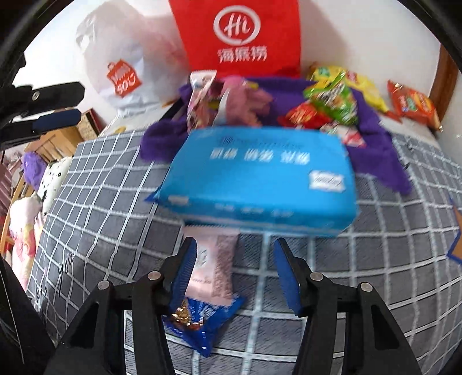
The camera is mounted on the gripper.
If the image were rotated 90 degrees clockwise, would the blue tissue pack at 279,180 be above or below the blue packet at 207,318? below
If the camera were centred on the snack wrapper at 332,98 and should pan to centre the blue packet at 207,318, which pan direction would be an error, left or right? right
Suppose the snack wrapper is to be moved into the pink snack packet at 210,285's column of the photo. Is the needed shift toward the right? no
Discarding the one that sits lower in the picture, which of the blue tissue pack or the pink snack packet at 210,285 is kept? the blue tissue pack
